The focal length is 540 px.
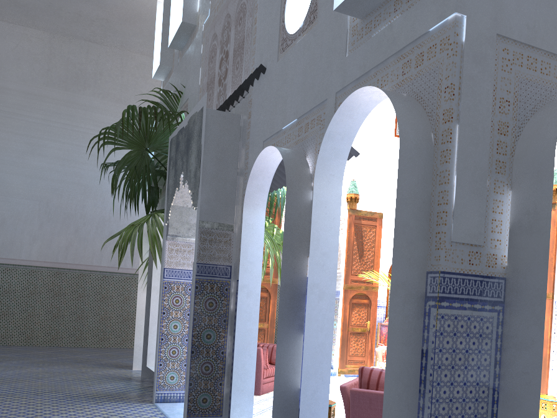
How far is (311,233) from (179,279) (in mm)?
2649

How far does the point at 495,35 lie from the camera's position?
2.06 metres

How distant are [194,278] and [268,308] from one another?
3.89m

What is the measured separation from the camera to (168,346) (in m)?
4.74

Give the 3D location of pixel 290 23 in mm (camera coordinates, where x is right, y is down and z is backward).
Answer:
(168, -2587, -8325)

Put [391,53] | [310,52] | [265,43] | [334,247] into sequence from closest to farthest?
[391,53], [334,247], [310,52], [265,43]

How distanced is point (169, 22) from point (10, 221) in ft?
14.4

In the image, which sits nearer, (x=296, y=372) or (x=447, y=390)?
(x=447, y=390)

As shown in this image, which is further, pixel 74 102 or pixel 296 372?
pixel 74 102

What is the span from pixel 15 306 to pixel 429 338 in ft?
28.1

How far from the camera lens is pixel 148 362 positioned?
5.86 meters

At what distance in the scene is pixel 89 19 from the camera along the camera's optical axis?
915cm

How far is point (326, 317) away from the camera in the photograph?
96.9 inches

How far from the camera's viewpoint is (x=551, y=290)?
670 cm

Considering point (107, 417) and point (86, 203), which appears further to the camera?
point (86, 203)

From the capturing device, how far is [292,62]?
131 inches

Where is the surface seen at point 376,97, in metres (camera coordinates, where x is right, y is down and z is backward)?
(0.40, -0.45, -2.33)

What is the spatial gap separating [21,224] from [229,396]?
670 cm

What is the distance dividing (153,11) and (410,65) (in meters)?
7.36

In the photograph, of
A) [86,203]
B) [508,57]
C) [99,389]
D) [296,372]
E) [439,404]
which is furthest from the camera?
[86,203]

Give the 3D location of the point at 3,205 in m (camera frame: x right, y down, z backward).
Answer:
(-4.44, -0.04, -8.99)

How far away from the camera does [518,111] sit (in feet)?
6.83

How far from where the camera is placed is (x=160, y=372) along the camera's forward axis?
15.4ft
